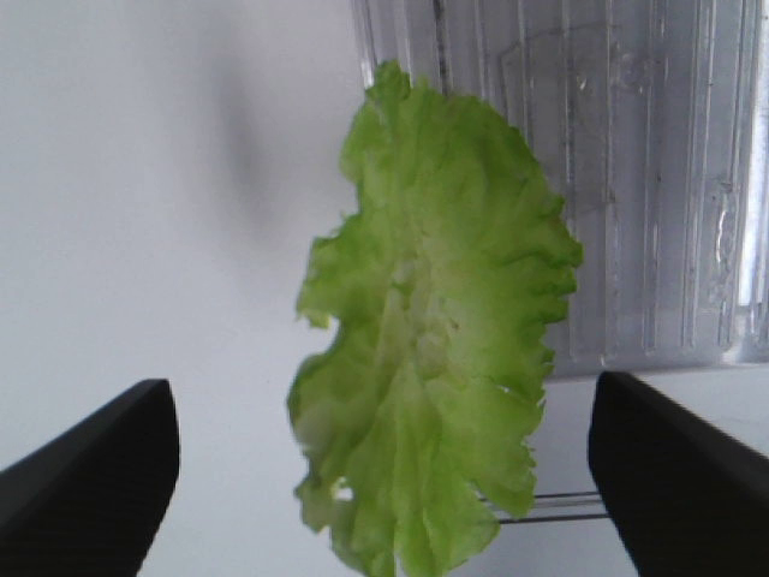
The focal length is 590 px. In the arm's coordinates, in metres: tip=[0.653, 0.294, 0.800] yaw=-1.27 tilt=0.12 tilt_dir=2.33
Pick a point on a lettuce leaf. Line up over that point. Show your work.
Lettuce leaf: pixel (445, 279)
Going straight down, the gripper lands at: (381, 418)
Offset right in the image: about 0.013 m
Offset up in the image: about 0.014 m
Image right, in the arm's axes = (cos(yaw), sin(yaw)) = (cos(-1.27), sin(-1.27)) = (0.296, -0.955)
Image up, in the arm's axes = (-sin(yaw), cos(yaw)) = (0.955, 0.296)
Move = offset right * image right + offset up * image up = 0.013 * (0.296, -0.955) + 0.014 * (0.955, 0.296) = (0.017, -0.008) m
New position = tip + move = (0.653, 0.294) + (0.017, -0.008) = (0.670, 0.286) m
Length of the move = sqrt(0.017^2 + (-0.008)^2) = 0.019 m
Already lined up (within 0.02 m)? 0.019 < 0.02, so yes
